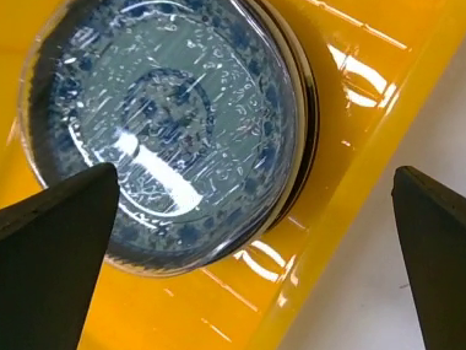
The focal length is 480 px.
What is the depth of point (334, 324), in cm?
26.1
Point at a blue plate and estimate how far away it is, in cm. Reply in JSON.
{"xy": [156, 79], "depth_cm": 24.9}
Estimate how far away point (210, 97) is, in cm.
23.8
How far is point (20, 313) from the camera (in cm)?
9.3
